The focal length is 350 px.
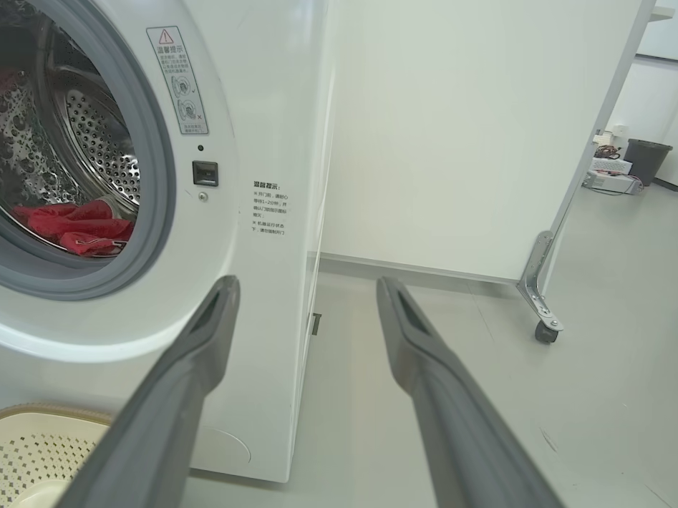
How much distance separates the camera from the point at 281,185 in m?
0.299

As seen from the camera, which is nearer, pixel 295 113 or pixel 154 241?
pixel 295 113

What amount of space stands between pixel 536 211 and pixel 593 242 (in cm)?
99.9

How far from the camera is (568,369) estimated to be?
34.93 inches

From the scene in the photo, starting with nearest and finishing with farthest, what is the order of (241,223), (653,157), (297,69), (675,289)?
(297,69), (241,223), (675,289), (653,157)

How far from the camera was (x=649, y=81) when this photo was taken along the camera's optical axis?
10.661 ft

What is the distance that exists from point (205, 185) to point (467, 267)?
0.921m

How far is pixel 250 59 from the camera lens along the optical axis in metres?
0.260

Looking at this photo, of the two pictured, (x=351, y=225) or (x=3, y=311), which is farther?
(x=351, y=225)

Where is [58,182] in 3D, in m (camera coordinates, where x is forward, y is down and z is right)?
(0.628, -0.143, -0.549)

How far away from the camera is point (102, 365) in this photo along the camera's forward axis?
393 mm

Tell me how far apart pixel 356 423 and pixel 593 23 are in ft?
3.169

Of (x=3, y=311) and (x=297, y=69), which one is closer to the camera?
(x=297, y=69)

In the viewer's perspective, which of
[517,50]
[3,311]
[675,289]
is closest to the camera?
[3,311]

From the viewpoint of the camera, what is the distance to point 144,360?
384 millimetres

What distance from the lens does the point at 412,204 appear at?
1007 millimetres

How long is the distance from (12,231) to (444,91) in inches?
35.18

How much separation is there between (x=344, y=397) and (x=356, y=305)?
35.1cm

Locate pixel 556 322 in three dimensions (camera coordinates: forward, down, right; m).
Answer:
(0.963, 0.179, 0.560)

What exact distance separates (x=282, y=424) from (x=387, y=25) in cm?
84.6

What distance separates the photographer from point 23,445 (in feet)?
1.351

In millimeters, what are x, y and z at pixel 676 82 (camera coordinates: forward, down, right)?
(3229, -1430, 2815)

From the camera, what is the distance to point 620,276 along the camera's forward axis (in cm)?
142.2
